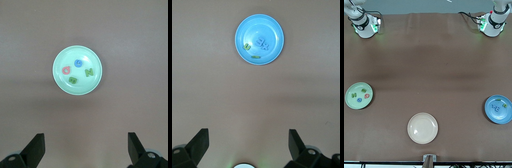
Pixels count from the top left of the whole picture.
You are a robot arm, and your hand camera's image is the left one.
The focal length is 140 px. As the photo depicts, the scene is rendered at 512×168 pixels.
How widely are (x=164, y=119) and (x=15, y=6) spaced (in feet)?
2.557

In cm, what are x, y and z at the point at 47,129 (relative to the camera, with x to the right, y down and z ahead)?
(-16.5, 20.6, 65.0)

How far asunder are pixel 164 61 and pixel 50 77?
1.580ft

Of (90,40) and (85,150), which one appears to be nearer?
(90,40)

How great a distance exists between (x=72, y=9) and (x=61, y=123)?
0.482 metres

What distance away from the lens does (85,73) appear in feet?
1.923

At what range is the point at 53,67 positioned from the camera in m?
0.571

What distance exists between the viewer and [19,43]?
1.975ft

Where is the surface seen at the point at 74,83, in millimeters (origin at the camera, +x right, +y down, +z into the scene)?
(-38, -2, 595)

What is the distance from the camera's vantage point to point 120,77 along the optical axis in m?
0.580

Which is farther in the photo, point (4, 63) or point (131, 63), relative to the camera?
point (4, 63)

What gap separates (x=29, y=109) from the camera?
64.4cm

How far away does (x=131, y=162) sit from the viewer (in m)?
0.636

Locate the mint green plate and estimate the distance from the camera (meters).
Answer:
[84, 85], 0.594 meters

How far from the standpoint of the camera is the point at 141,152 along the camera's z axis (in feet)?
0.358

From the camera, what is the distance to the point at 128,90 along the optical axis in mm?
585

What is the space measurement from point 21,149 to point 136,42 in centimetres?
70.1

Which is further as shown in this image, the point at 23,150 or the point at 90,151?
the point at 90,151
